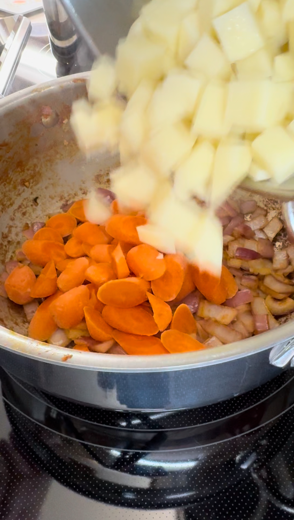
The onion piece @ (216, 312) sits 352 mm from the camera.
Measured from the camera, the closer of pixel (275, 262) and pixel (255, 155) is pixel (255, 155).
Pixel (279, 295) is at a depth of 364 mm.
